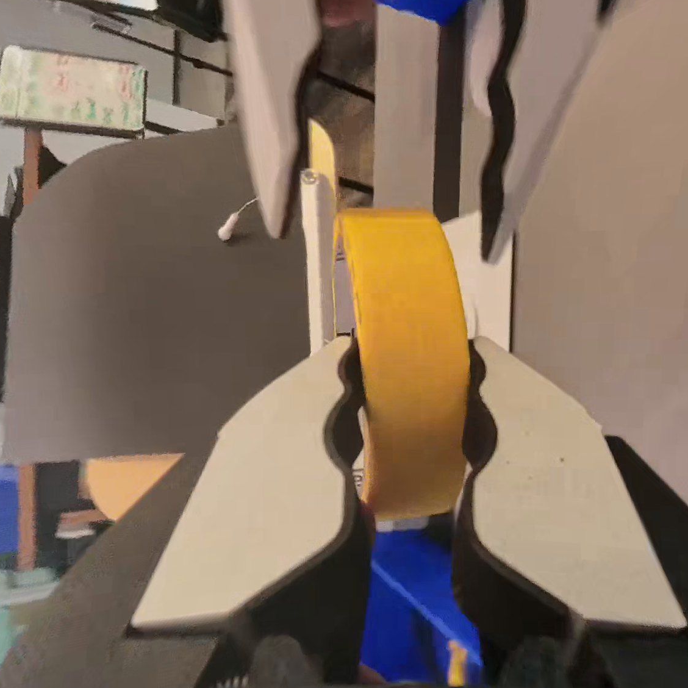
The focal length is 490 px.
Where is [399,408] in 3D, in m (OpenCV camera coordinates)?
(0.014, 0.016, 0.112)

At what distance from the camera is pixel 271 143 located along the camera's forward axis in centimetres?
13.3

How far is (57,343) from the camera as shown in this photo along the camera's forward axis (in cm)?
52.3

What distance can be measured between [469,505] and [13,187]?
205.8cm

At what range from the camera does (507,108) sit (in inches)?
5.16

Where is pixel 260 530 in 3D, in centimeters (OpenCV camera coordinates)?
(-1.2, 2.9, 7.4)

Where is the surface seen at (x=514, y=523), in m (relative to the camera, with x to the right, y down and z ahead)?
(0.027, 0.028, 0.070)

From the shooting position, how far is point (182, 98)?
5.49 m

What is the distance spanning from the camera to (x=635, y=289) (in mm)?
326

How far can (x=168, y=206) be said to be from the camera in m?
0.48

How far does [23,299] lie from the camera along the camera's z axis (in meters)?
0.59

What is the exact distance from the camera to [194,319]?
0.44m

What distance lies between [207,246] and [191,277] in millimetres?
30

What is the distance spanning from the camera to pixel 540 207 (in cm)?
41.4

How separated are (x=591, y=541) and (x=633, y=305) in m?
0.32
